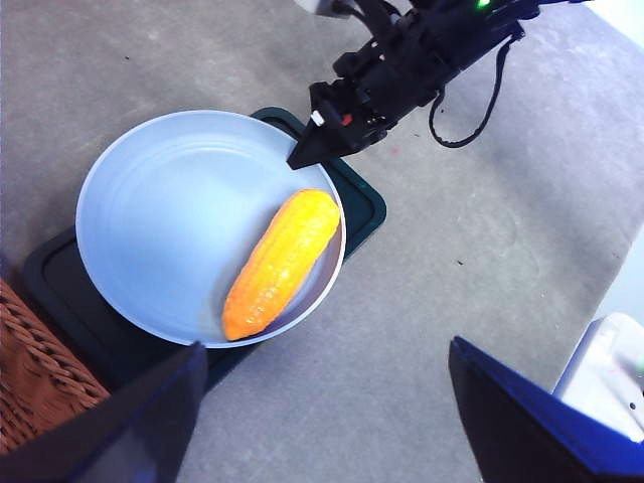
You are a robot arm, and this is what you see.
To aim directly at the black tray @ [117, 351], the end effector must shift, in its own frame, down.
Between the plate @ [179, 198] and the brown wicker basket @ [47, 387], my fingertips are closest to the brown wicker basket.
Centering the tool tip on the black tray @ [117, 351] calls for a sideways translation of 5.9 inches to the left.
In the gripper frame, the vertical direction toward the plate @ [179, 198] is down.
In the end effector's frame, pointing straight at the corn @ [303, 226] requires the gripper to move down.
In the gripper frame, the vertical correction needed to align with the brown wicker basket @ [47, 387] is 4.1 inches down.
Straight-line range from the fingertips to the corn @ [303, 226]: 9.1 inches.
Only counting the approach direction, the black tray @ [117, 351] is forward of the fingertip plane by 6.8 inches.
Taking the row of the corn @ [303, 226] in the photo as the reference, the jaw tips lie below it.
